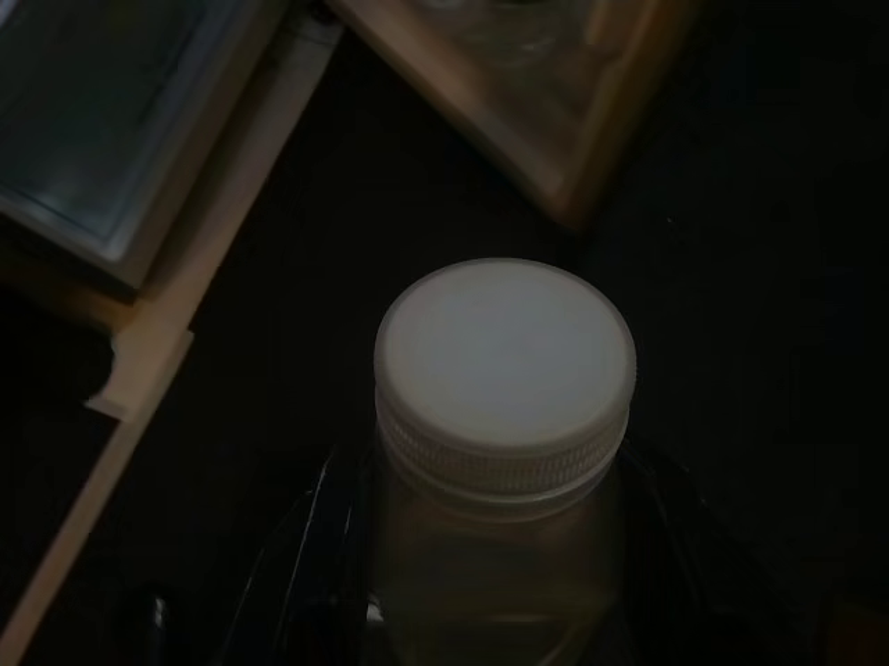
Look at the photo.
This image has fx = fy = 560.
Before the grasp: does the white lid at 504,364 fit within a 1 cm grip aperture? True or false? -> false
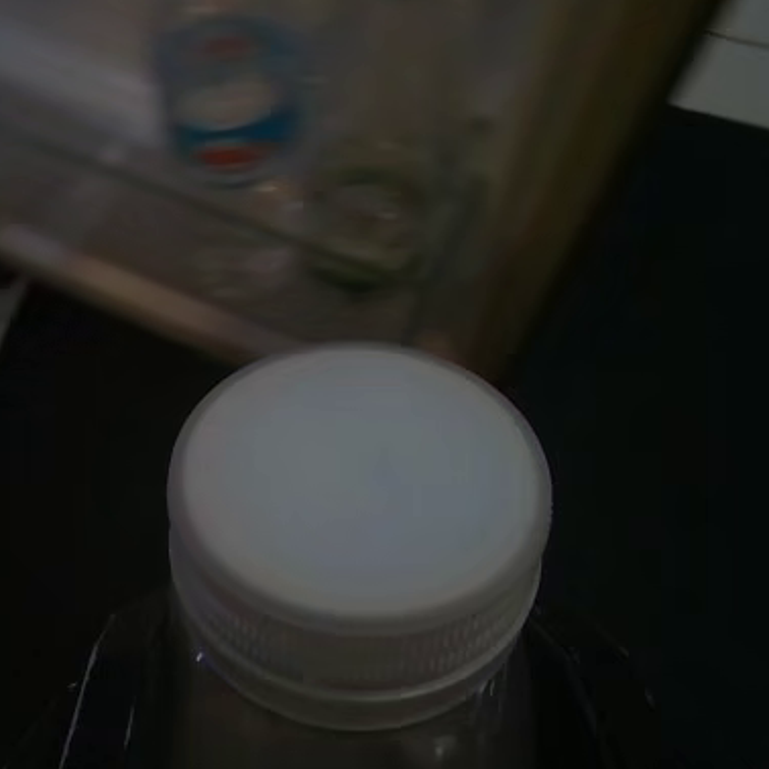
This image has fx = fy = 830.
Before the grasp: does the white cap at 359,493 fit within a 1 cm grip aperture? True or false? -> false
